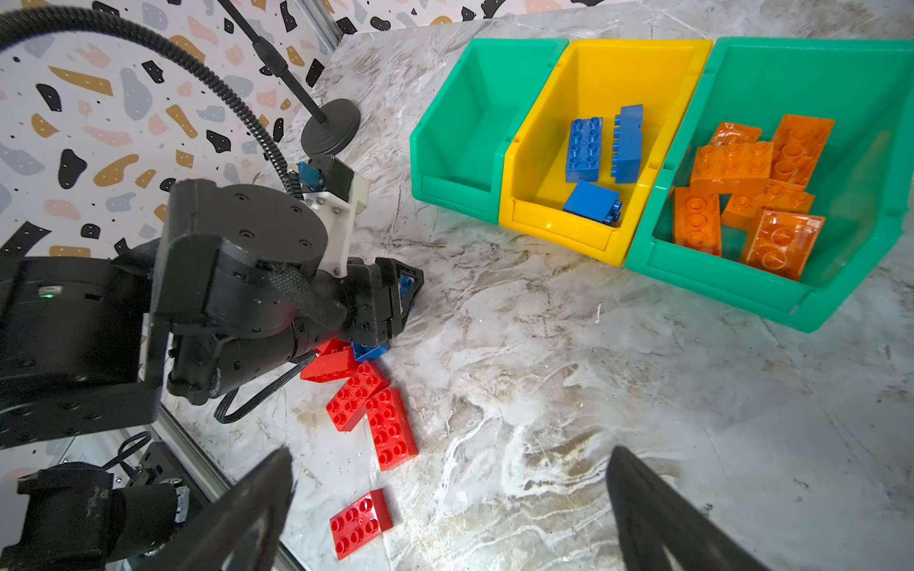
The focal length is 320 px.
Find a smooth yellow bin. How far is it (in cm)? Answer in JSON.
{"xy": [607, 74], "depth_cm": 31.5}
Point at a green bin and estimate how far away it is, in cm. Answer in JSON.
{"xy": [782, 68], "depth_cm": 24.3}
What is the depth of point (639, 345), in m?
0.268
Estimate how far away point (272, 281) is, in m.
0.157
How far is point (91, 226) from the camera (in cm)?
48.6
